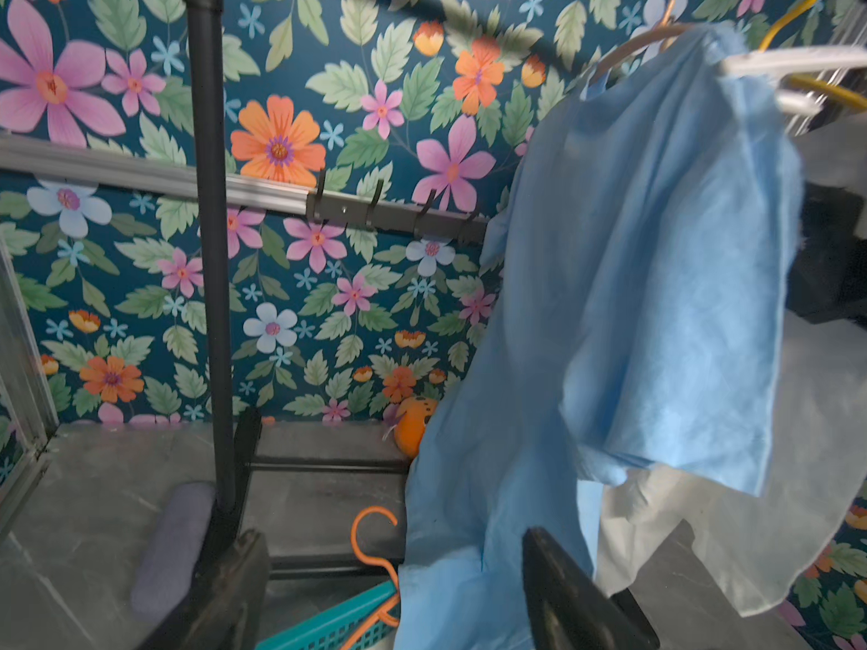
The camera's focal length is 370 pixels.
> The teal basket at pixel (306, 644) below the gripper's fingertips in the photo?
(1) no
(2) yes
2
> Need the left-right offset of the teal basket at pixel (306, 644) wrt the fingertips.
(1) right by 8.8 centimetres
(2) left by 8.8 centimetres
2
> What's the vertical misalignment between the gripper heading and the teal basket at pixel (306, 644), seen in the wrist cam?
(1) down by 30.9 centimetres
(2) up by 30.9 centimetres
1
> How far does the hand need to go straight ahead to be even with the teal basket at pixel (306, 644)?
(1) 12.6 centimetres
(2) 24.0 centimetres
1
